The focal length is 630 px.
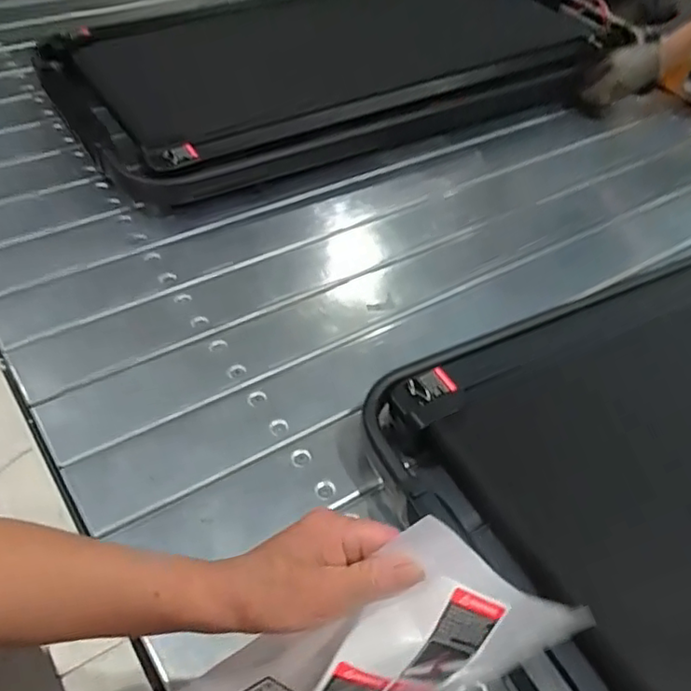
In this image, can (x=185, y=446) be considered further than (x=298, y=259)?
No

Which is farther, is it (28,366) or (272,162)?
(272,162)

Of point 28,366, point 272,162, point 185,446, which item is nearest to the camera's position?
point 185,446

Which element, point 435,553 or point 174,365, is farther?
point 174,365

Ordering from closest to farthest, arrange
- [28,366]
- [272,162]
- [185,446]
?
[185,446] < [28,366] < [272,162]

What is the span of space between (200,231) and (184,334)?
22.6cm

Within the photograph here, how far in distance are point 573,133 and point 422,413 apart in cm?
90.3

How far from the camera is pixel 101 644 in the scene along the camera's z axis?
1.766ft

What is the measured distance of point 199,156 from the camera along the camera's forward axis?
3.377ft

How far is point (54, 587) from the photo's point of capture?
12.38 inches

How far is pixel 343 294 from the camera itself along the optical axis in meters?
0.927

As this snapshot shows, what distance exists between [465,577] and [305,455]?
396 millimetres

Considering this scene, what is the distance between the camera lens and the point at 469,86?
4.210 ft

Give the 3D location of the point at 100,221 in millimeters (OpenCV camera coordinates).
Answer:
(-374, -179, 1011)

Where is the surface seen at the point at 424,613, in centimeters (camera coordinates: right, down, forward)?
(4.4, 14.9, 32.9)

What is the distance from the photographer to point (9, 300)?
2.875ft

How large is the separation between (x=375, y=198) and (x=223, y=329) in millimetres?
386

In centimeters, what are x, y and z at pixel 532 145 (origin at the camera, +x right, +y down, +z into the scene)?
(36.2, -37.2, 128.2)

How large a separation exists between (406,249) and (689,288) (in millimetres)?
399

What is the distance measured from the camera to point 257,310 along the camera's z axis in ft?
2.891

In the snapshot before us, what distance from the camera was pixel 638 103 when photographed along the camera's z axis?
1451mm

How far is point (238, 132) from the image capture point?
3.529 ft

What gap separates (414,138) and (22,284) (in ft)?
2.292
